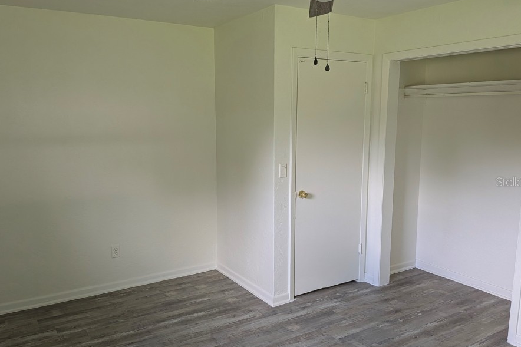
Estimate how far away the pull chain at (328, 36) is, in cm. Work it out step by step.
Endpoints: (328, 14), (327, 71)
True size ≈ 27.9 cm
Size in pixels = √((328 − 327)² + (71 − 14)²) = 57 px
Focal length ≈ 420 px
Depth = focal length × true size ÷ size in pixels = 420 × 27.9 ÷ 57 = 205.6 cm
